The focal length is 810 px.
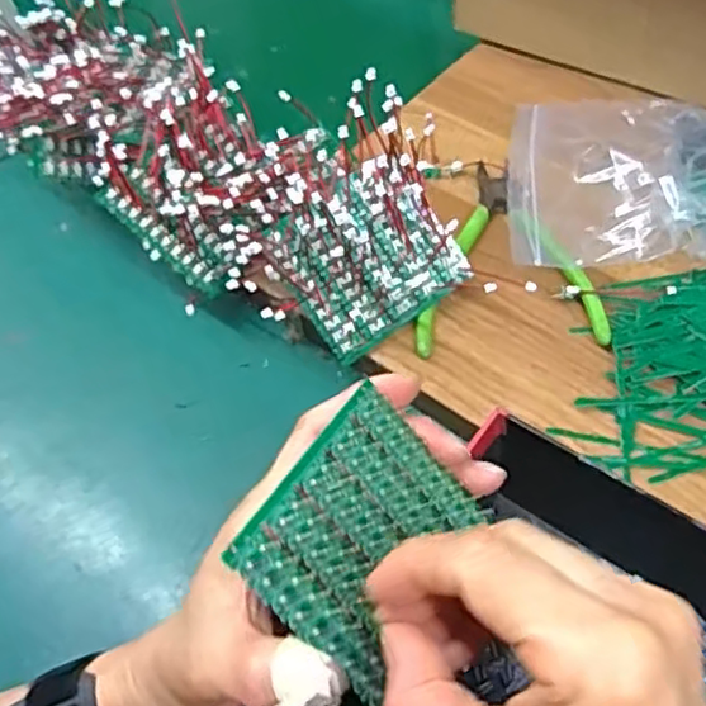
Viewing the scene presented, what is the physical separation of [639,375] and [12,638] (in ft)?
1.077

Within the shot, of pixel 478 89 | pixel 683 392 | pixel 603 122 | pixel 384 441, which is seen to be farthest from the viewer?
pixel 478 89

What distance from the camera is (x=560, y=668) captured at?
180 mm

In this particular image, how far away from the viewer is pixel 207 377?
482 millimetres

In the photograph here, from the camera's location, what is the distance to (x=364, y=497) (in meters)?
0.286

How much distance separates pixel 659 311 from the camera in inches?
16.66

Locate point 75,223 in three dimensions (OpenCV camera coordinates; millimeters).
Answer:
(-178, -86, 560)

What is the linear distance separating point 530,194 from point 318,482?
0.279m

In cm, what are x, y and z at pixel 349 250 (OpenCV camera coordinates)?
(0.0, -5.5, 42.9)

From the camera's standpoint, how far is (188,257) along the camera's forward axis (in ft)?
1.542

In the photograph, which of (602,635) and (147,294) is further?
(147,294)

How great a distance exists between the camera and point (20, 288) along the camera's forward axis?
0.536 m

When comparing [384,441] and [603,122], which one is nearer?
[384,441]

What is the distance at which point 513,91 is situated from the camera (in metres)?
0.552

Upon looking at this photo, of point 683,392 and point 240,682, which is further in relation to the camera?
point 683,392

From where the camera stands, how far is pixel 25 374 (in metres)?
0.503

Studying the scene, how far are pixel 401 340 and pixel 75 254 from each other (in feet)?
0.776

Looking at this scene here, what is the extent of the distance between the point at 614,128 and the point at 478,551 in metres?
0.383

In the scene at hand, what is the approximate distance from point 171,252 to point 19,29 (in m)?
0.226

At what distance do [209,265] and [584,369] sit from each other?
0.218 m

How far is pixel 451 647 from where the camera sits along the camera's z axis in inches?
9.52

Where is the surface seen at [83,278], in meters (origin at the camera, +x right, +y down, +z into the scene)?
(-0.165, -0.048, 0.534)

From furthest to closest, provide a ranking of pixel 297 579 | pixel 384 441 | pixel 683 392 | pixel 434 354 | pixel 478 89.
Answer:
pixel 478 89 > pixel 434 354 > pixel 683 392 > pixel 384 441 > pixel 297 579
